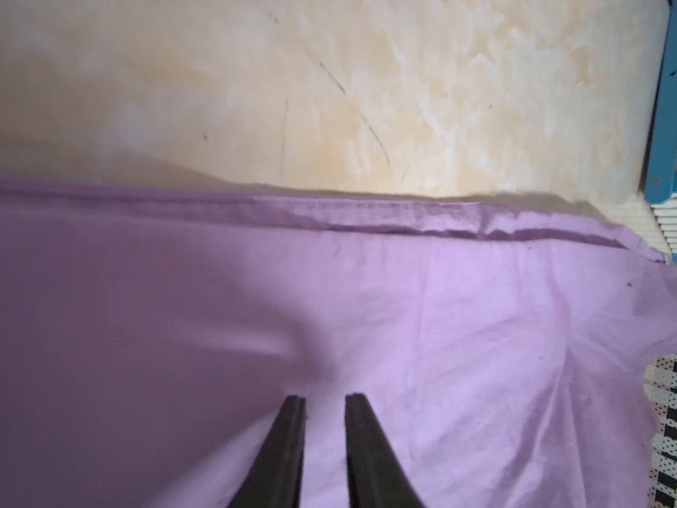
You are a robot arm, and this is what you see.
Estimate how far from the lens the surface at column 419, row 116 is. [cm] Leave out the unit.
13.3
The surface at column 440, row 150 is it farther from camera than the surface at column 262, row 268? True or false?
true
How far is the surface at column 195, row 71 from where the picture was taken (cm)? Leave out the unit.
8.1
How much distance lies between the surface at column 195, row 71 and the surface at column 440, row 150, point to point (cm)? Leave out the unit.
11.0
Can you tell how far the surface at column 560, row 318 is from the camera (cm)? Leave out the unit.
21.6
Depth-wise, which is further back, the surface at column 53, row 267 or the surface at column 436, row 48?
surface at column 436, row 48
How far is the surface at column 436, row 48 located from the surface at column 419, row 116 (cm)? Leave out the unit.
3.3
